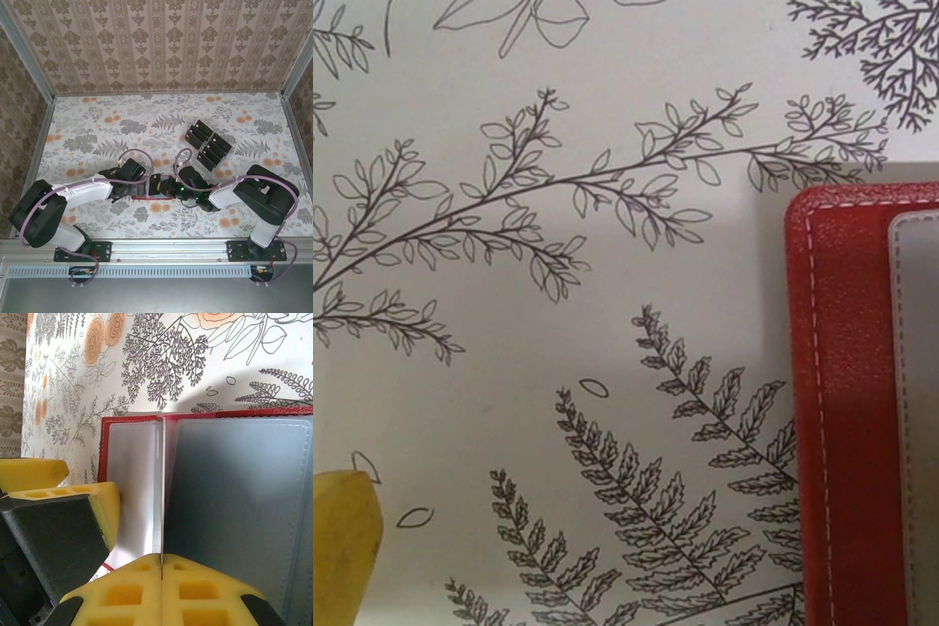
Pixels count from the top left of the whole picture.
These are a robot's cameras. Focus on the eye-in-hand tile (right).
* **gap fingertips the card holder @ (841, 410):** 2.8 centimeters
